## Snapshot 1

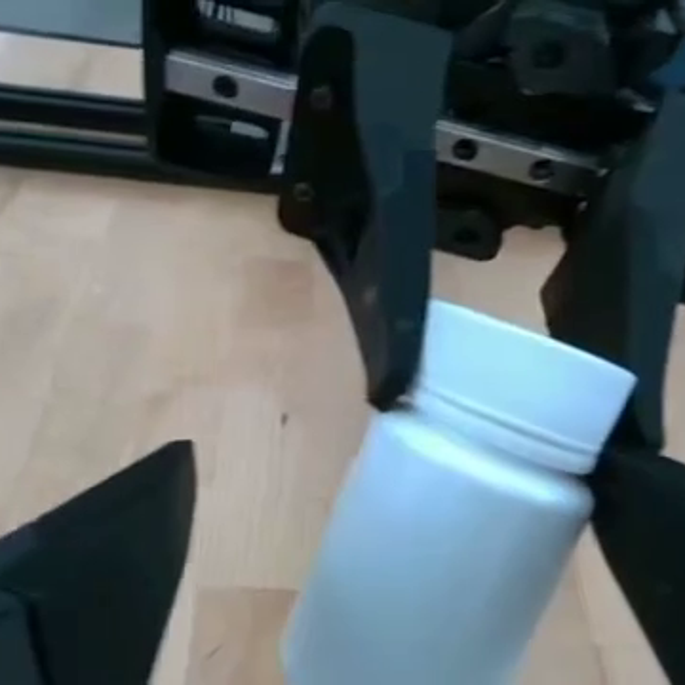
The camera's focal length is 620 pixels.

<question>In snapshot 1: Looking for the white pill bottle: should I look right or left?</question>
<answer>Right.</answer>
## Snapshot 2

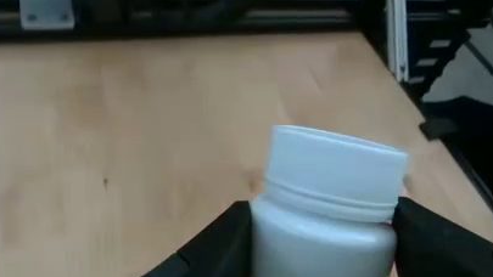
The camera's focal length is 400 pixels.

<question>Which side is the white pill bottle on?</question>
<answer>Right.</answer>
